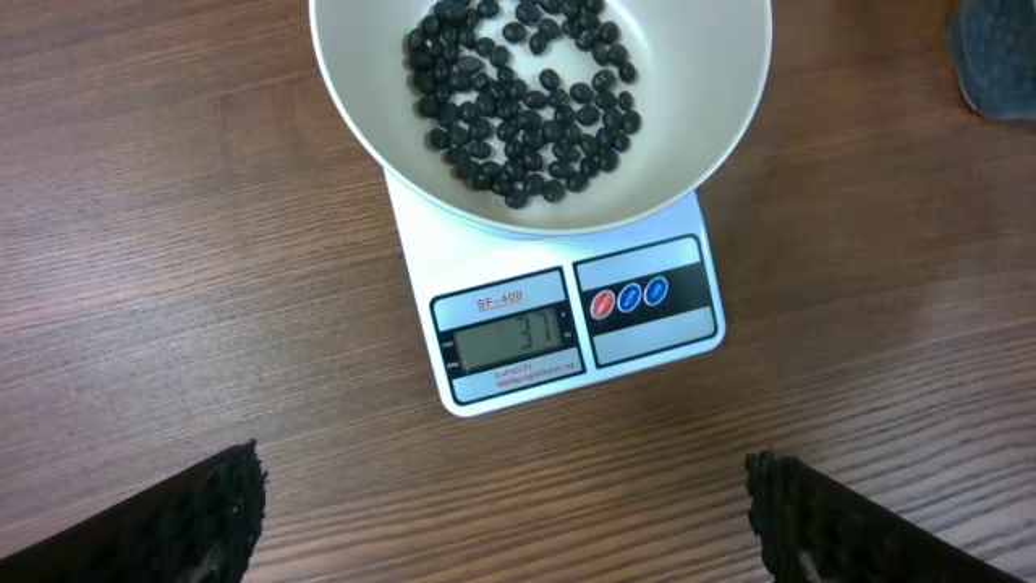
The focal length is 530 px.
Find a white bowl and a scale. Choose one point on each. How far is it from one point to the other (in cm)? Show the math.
White bowl: pixel (696, 41), depth ≈ 22.6 cm
Scale: pixel (556, 313), depth ≈ 26.2 cm
Gap across the image ≈ 13.3 cm
Depth gap = 26.2 − 22.6 = 3.6 cm
Straight-line distance = √(gap across the image² + depth gap²) = √(13.3² + 3.6²) = 13.8 cm
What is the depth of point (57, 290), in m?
0.260
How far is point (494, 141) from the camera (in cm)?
24.5
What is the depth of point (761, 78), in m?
0.190
